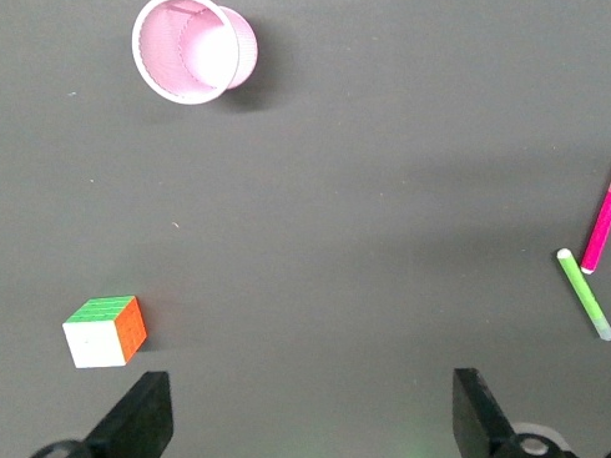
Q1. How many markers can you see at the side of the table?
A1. Two markers.

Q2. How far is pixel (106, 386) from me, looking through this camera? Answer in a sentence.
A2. The camera's distance to pixel (106, 386) comes out to 67.1 centimetres.

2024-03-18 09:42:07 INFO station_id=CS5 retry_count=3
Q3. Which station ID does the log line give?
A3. The log line gives the station ID as CS5.

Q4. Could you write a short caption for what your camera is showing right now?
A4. A few colourful items lie scattered across a plain grey surface in front of an open gripper.

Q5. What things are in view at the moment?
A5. I can see a pink mesh cup, a puzzle cube, a pink marker, a green marker and the dark fingers of a gripper.

